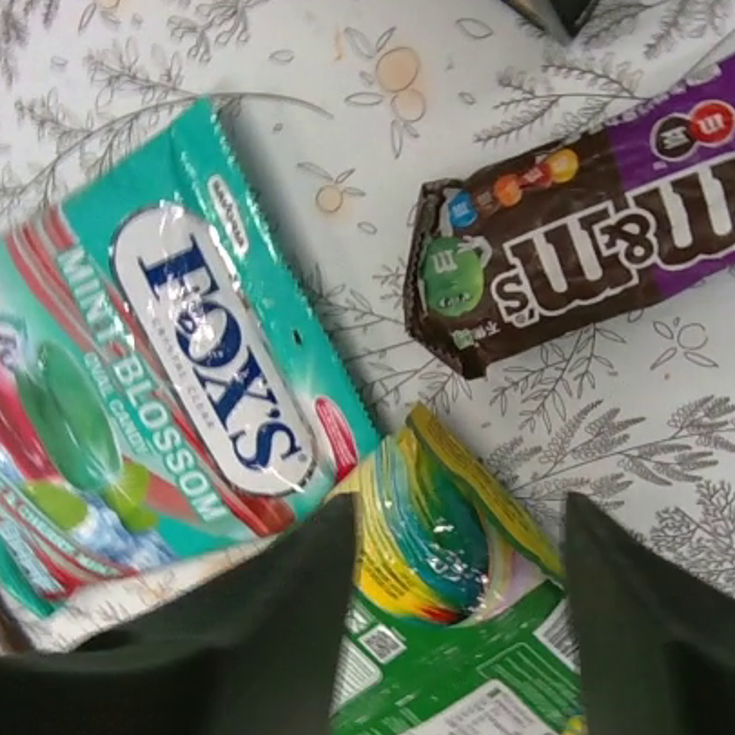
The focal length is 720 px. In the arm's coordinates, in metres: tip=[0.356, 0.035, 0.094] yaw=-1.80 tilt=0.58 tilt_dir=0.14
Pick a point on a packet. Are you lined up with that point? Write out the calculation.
Packet: pixel (124, 396)
Going straight down, the gripper lands at: (523, 395)
Offset right in the image ~ -0.127 m
Offset up in the image ~ -0.002 m
Image right, in the arm's axes = (cos(yaw), sin(yaw)) = (cos(-1.80), sin(-1.80)) = (-0.227, -0.974)
Image up, in the arm's axes = (-sin(yaw), cos(yaw)) = (0.974, -0.227)
Move = offset right * image right + offset up * image up = -0.127 * (-0.227, -0.974) + (-0.002) * (0.974, -0.227) = (0.027, 0.124) m
Target = tip + move = (0.356, 0.035) + (0.027, 0.124) = (0.383, 0.159) m
Length of the move = sqrt(0.027**2 + 0.124**2) = 0.127 m
Lined up (within 0.02 m)? 0.127 >= 0.02, so no
